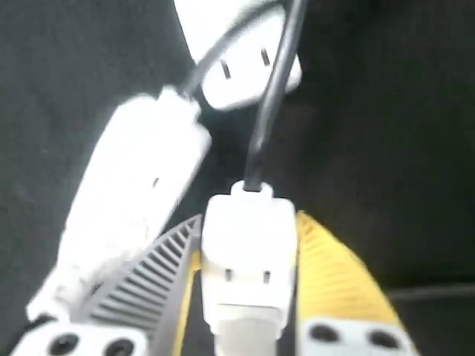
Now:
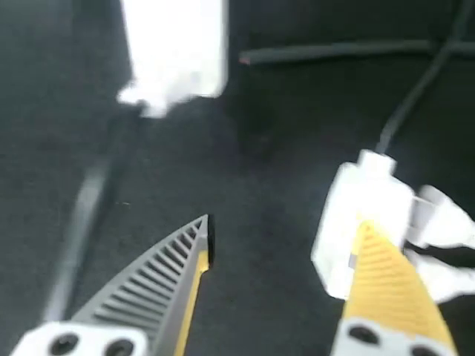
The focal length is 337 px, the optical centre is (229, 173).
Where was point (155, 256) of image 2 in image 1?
on the gripper
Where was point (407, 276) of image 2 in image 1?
on the gripper
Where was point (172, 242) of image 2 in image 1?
on the gripper
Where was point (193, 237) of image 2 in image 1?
on the gripper
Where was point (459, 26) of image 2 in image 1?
out of view
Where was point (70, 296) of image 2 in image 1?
out of view
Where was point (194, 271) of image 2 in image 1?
on the gripper
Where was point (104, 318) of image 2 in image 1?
on the gripper
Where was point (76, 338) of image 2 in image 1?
on the gripper
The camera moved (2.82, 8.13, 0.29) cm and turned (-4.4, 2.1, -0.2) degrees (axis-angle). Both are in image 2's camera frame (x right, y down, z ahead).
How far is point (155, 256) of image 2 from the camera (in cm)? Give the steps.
Match in image 1: it moves with the camera, so can't triangulate
Estimated depth ≈ 10.3 cm
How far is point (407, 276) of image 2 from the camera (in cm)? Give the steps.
Match in image 1: it moves with the camera, so can't triangulate
Estimated depth ≈ 9.0 cm
